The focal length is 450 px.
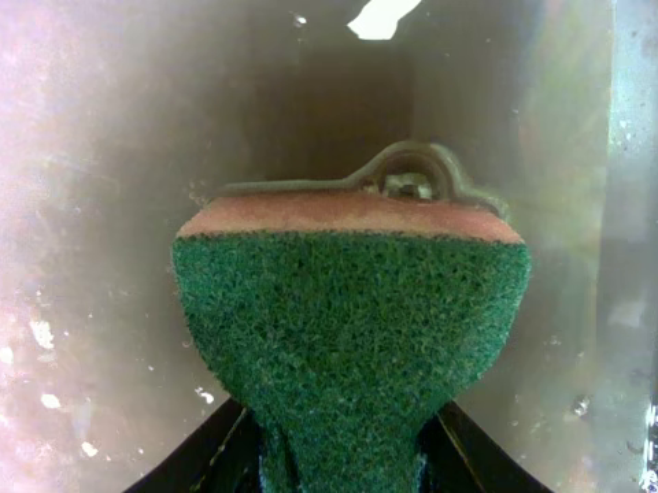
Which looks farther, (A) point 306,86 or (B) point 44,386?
(B) point 44,386

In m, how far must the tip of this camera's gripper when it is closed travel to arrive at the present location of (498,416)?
0.042

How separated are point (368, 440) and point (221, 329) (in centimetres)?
3.1

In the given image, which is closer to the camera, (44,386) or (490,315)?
(490,315)

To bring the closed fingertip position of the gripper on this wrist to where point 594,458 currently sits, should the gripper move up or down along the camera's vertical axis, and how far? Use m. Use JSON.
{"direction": "down", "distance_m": 0.020}

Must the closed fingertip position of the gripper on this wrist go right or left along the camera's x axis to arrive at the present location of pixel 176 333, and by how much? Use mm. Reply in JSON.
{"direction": "left", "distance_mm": 36}

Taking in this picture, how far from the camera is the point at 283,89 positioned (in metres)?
0.084

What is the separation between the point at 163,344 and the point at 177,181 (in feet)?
0.123

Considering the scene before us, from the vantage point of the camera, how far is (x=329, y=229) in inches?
2.62

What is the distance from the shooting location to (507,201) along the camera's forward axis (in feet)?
0.296

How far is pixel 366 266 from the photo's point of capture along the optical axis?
0.067 m

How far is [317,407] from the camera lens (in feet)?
0.239

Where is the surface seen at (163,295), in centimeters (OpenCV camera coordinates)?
(-3.6, 1.1, 9.7)

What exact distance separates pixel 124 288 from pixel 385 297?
0.060 metres

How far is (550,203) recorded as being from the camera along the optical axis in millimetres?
90

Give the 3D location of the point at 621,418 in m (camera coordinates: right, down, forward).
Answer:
(0.072, 0.042, 0.107)

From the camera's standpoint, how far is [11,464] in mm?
111

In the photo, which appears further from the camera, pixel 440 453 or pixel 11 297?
pixel 11 297

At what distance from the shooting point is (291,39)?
3.18 inches

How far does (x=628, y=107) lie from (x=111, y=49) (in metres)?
0.098

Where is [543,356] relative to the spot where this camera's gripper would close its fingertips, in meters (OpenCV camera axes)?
(0.048, -0.009, 0.007)

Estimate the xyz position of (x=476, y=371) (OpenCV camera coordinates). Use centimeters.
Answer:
(2.4, 2.1, 7.3)

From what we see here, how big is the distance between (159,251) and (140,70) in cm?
3.6

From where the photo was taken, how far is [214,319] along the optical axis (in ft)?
0.231

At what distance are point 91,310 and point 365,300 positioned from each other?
0.215 feet
